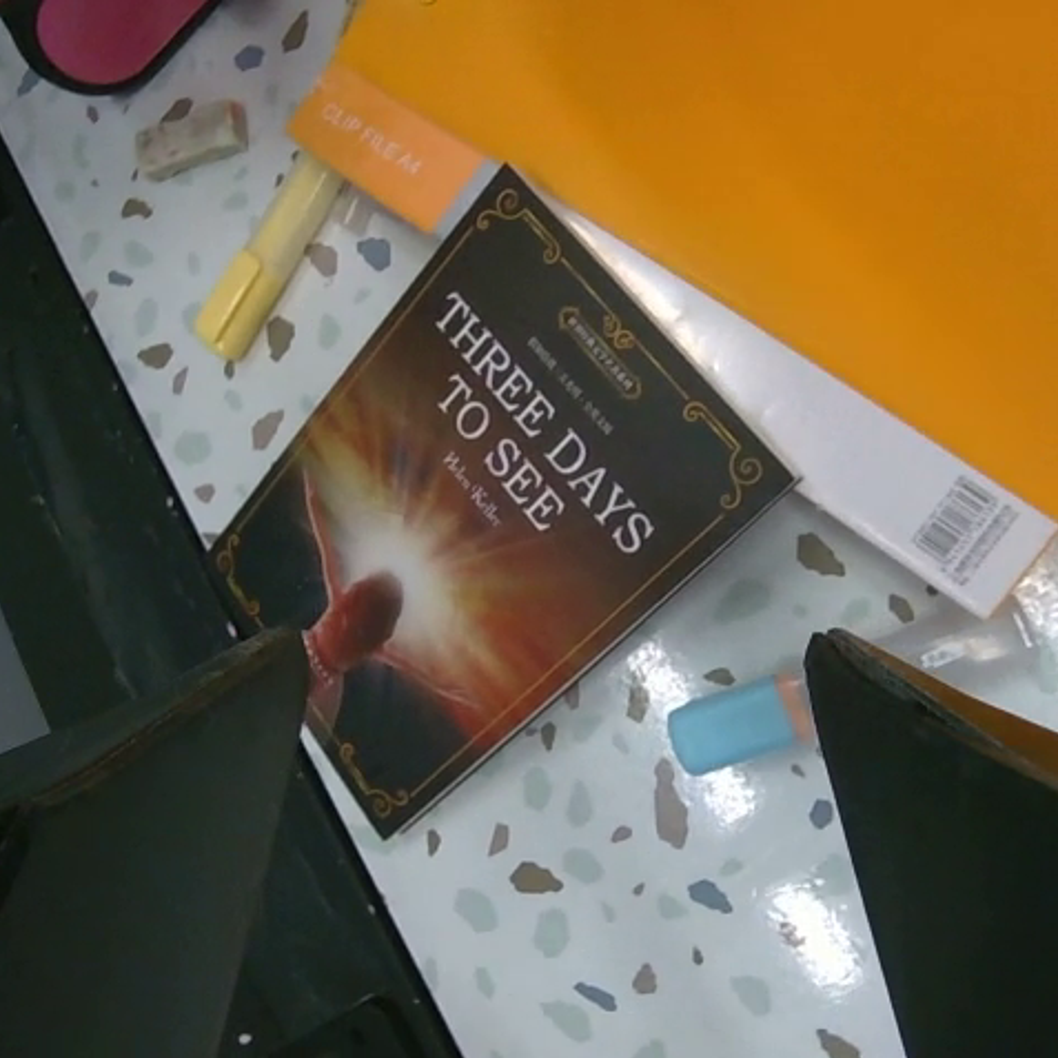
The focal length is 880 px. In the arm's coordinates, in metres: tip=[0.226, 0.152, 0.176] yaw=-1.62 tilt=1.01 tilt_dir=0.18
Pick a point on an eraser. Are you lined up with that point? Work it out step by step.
Eraser: pixel (211, 134)
Going straight down, the gripper lands at: (721, 636)
Error right in the picture ≈ -0.219 m
Error up in the picture ≈ 0.221 m
Picture right, in the arm's axes = (cos(yaw), sin(yaw)) = (cos(-1.62), sin(-1.62)) = (-0.049, -0.999)
Picture up, in the arm's axes = (-sin(yaw), cos(yaw)) = (0.999, -0.049)
Move = error right * picture right + error up * picture up = -0.219 * (-0.049, -0.999) + 0.221 * (0.999, -0.049) = (0.232, 0.208) m
Goal = tip + move = (0.226, 0.152) + (0.232, 0.208) = (0.458, 0.360) m
Distance to move = sqrt(0.232^2 + 0.208^2) = 0.312 m
Lined up (within 0.02 m)? 0.312 >= 0.02, so no
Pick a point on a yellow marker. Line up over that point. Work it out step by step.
Yellow marker: pixel (236, 311)
Going straight down, the gripper lands at: (721, 636)
Error right in the picture ≈ -0.199 m
Error up in the picture ≈ 0.136 m
Picture right, in the arm's axes = (cos(yaw), sin(yaw)) = (cos(-1.62), sin(-1.62)) = (-0.049, -0.999)
Picture up, in the arm's axes = (-sin(yaw), cos(yaw)) = (0.999, -0.049)
Move = error right * picture right + error up * picture up = -0.199 * (-0.049, -0.999) + 0.136 * (0.999, -0.049) = (0.146, 0.192) m
Goal = tip + move = (0.226, 0.152) + (0.146, 0.192) = (0.372, 0.344) m
Distance to move = sqrt(0.146^2 + 0.192^2) = 0.241 m
Lined up before the move (within 0.02 m)? 0.241 >= 0.02, so no
